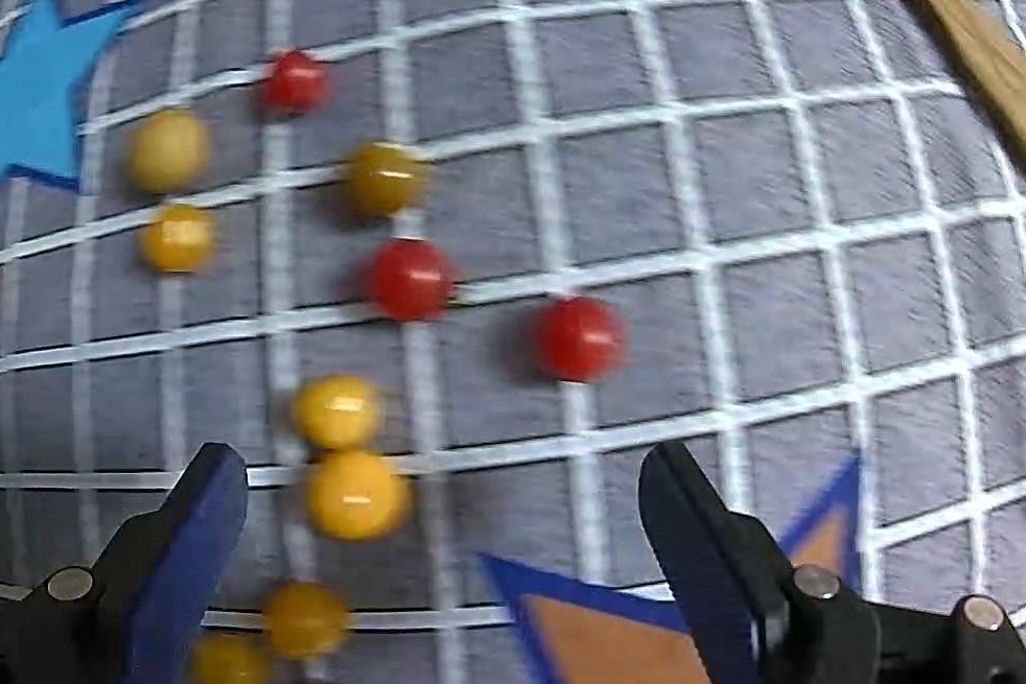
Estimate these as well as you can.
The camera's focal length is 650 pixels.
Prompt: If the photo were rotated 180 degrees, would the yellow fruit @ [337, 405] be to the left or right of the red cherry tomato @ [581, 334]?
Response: right

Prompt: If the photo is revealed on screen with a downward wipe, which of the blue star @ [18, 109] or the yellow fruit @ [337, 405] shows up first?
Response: the blue star

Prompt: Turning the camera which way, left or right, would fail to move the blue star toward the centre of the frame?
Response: right

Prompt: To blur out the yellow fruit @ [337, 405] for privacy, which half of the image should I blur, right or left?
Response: left

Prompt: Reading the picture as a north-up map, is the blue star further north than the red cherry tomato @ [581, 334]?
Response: yes

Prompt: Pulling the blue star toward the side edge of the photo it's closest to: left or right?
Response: left

